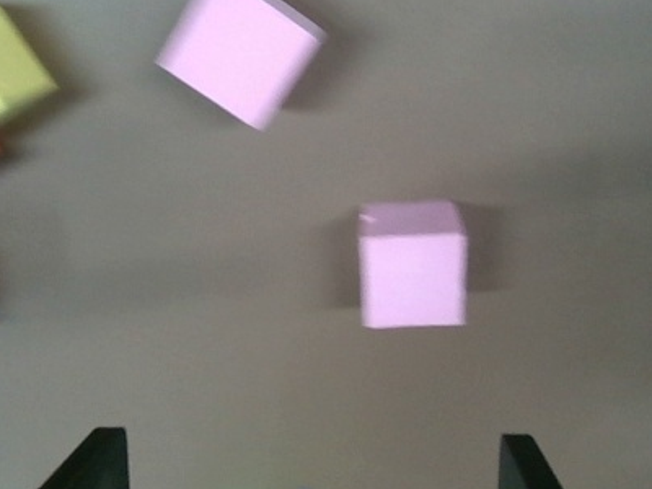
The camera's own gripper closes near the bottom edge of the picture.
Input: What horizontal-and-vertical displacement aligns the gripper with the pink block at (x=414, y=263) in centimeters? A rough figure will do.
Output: right by 5, up by 2
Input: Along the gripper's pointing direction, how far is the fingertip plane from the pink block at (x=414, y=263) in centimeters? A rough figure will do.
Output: 22
